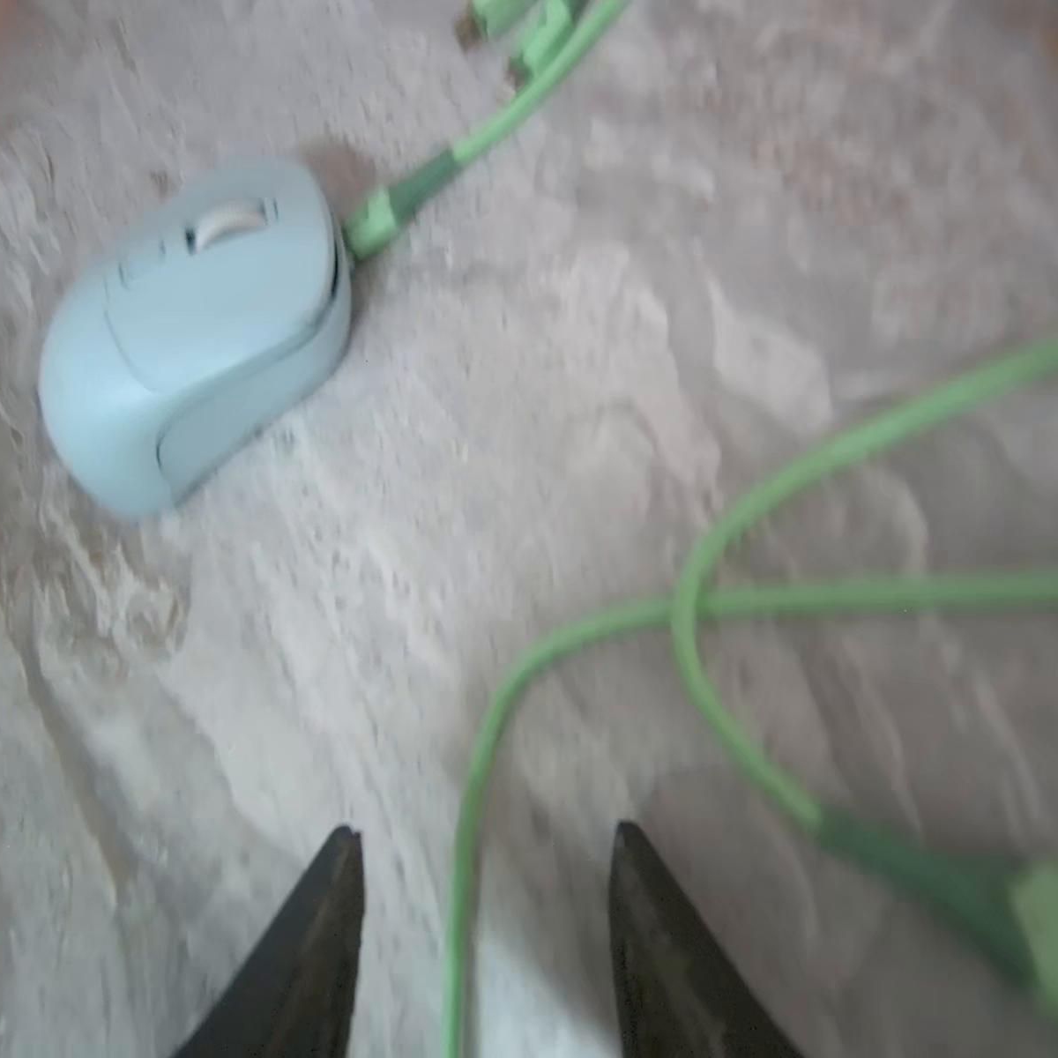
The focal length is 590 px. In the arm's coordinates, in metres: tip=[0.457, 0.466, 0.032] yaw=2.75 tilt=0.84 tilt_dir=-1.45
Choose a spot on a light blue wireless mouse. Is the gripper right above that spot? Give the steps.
Light blue wireless mouse: at (198, 332)
Going straight down, the gripper lands at: (527, 840)
Offset right in the image ≈ -0.064 m
Offset up in the image ≈ 0.095 m
Image right, in the arm's axes = (cos(yaw), sin(yaw)) = (cos(2.75), sin(2.75)) = (-0.924, 0.382)
Image up, in the arm's axes = (-sin(yaw), cos(yaw)) = (-0.382, -0.924)
Move = offset right × image right + offset up × image up = -0.064 × (-0.924, 0.382) + 0.095 × (-0.382, -0.924) = (0.023, -0.112) m
Target = tip + move = (0.457, 0.466) + (0.023, -0.112) = (0.480, 0.354) m
Length of the move = √(0.023² + (-0.112)²) = 0.114 m
Lined up (within 0.02 m)? 0.114 ≥ 0.02, so no
